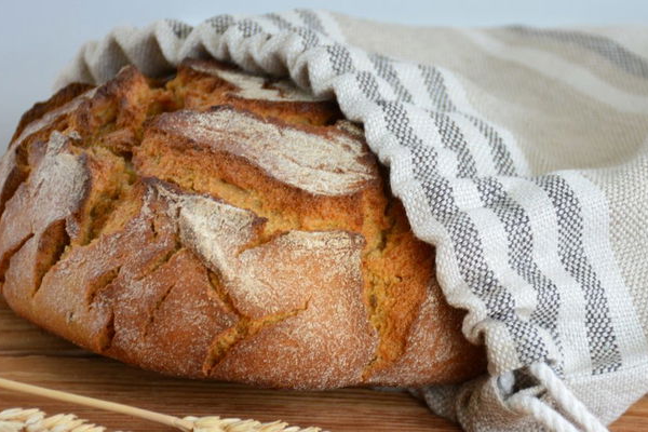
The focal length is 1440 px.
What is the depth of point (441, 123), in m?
0.661
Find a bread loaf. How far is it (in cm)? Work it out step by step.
Position in the image: (217, 238)
Edges: (1, 160), (481, 350)
Span in pixels = √((481 - 1)² + (350 - 160)²) = 516 px
Actual span ≈ 22.0 cm
Distance = focal length × actual span / span in pixels = 1440 × 22.0 / 516 = 61.4 cm
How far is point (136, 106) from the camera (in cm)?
67.1
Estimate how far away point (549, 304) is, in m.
0.610
